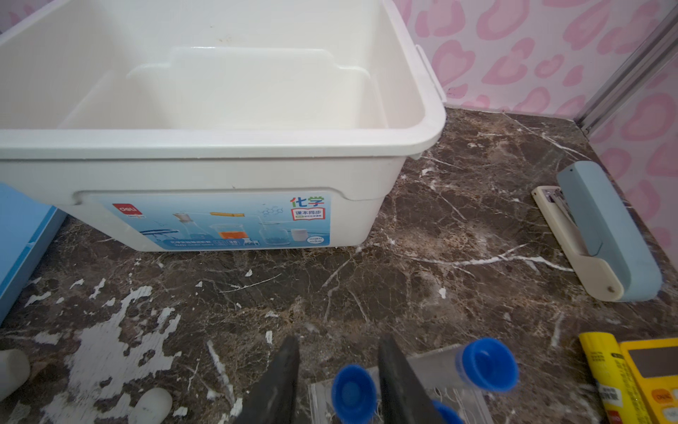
Input: What's the z-distance of pixel (234, 60) from the camera? Give it in centimetres.
Output: Pixel (234, 60) sits about 29.5 cm away.
Input: how far away is pixel (349, 306) from the camera in this shot
Give it in centimetres.
Output: It's about 25.2 cm away.
Input: How far away from the viewer does pixel (569, 150) sit? Give it in centimetres.
Output: Estimated at 40.1 cm.
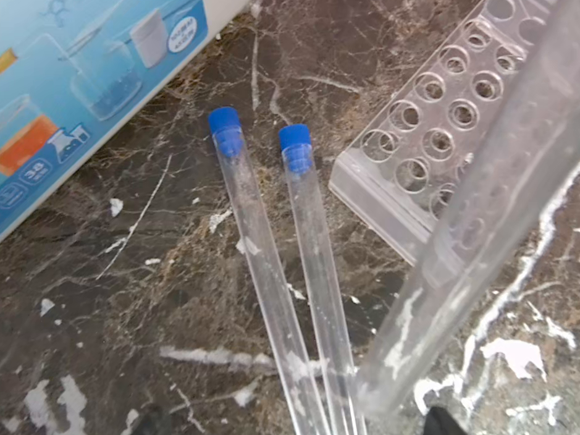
Input: What's the z-distance of pixel (528, 400) from the camera? Give it in centimetres.
Output: Pixel (528, 400) sits about 18.8 cm away.
Input: how far away is pixel (235, 344) from the camera in this shot
Give it in centimetres.
Output: It's about 19.3 cm away.
Input: How far away from the viewer does pixel (529, 377) sit? Give it in centimetres.
Output: Estimated at 19.0 cm.
